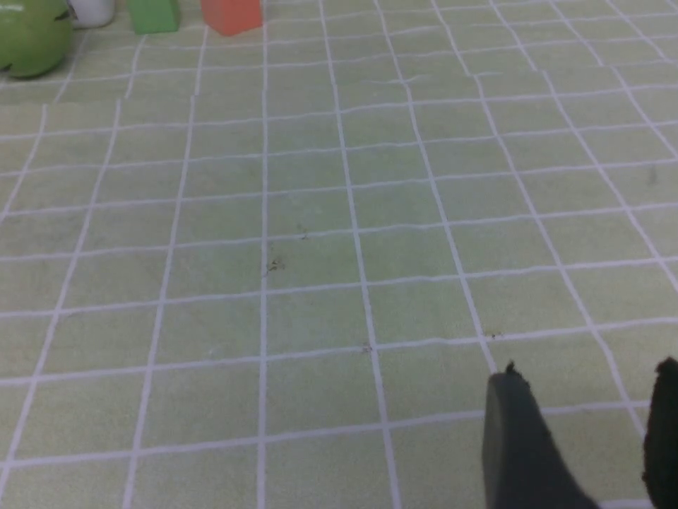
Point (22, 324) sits 30cm from the camera.
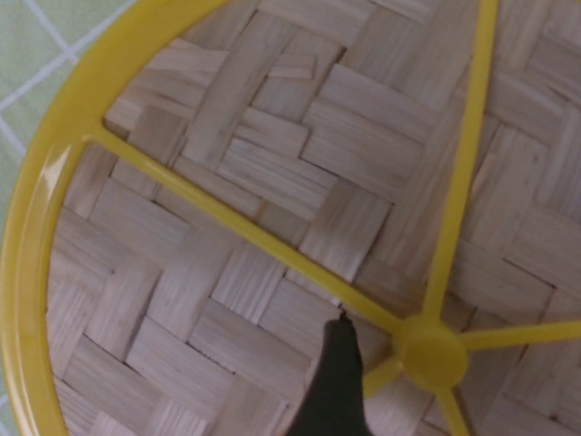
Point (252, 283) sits 16cm from the camera.
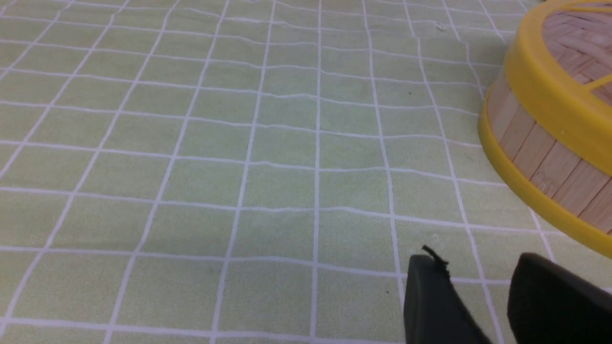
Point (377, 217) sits 26cm from the camera.
